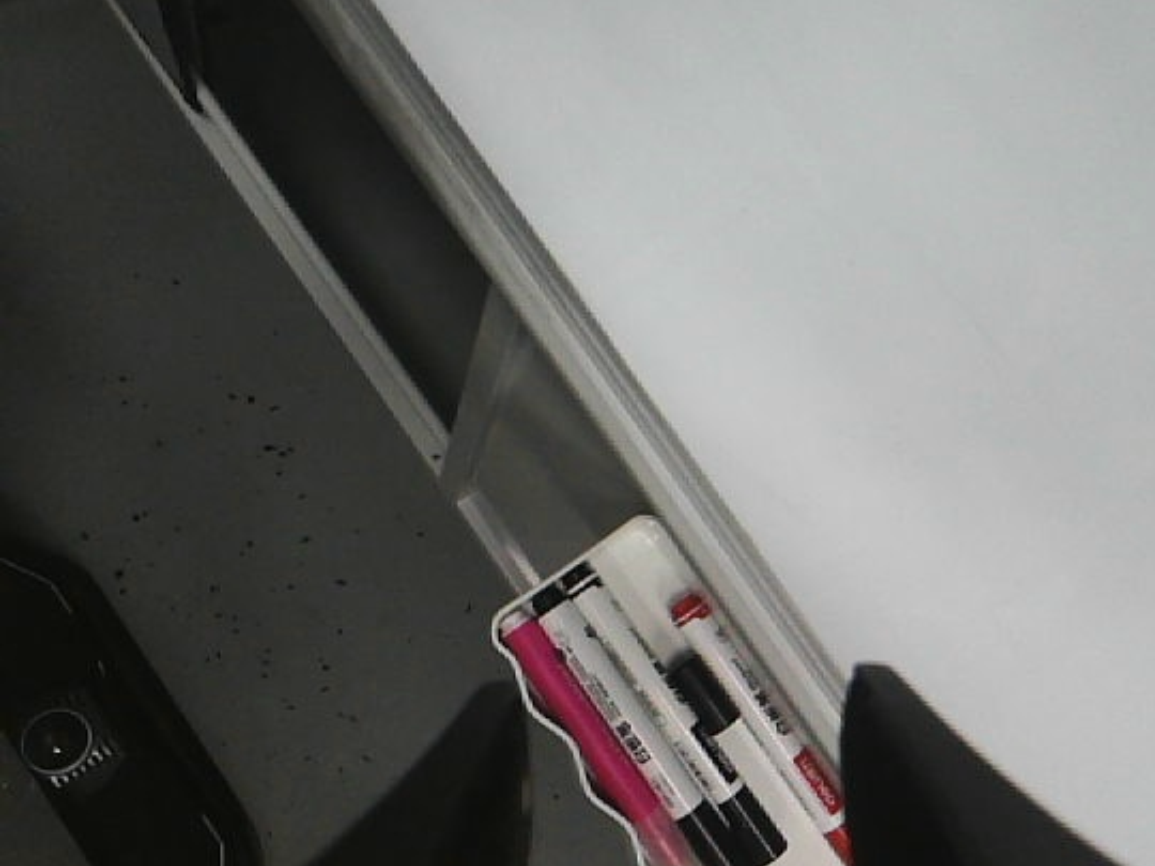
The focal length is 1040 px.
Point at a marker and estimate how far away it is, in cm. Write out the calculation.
Position in the image: (696, 745)
Endpoints: (578, 564), (780, 851)
Size in the image = sqrt((780 - 578)^2 + (851 - 564)^2) = 351 px
True size ≈ 14.3 cm
Distance = focal length * true size / size in the image = 1040 * 14.3 / 351 = 42.4 cm
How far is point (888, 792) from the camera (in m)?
0.096
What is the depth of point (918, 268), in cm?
24.6
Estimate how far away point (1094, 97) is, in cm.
21.4
